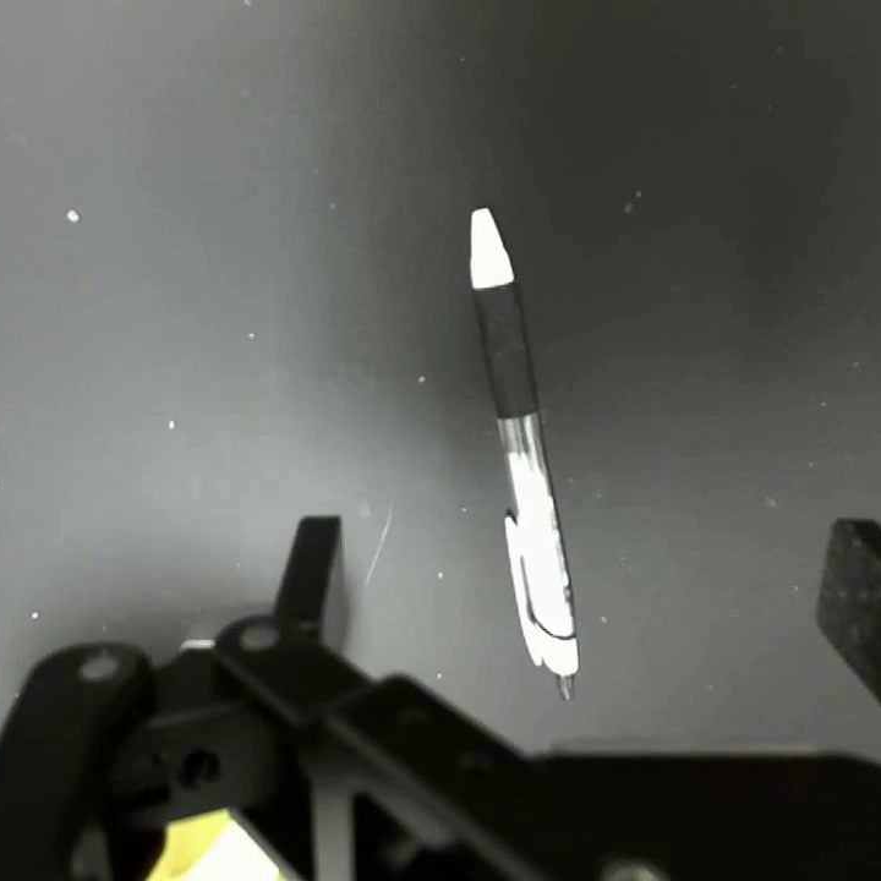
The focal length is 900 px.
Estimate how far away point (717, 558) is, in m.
0.256
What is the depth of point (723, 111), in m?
0.225
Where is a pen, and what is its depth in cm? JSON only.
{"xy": [539, 561], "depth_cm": 25.6}
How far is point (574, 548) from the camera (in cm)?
25.5
